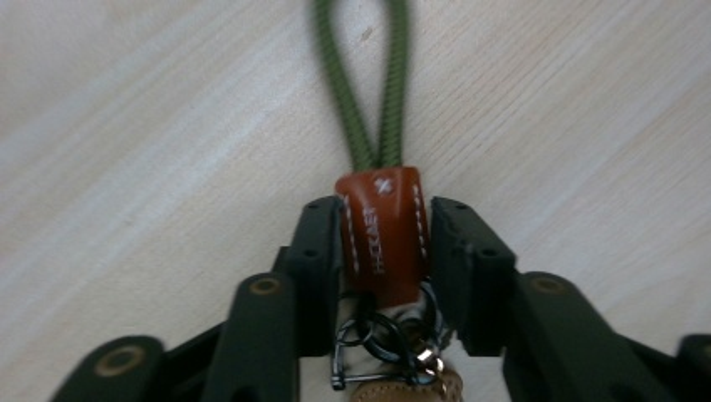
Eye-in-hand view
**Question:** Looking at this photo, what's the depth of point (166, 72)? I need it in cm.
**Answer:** About 10.8 cm.

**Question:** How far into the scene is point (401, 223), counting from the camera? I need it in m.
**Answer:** About 0.093 m.

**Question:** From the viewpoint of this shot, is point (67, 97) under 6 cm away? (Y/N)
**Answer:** N.

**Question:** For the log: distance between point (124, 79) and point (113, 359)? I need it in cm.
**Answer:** About 8.6 cm.

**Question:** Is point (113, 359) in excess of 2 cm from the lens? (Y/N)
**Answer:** Y.

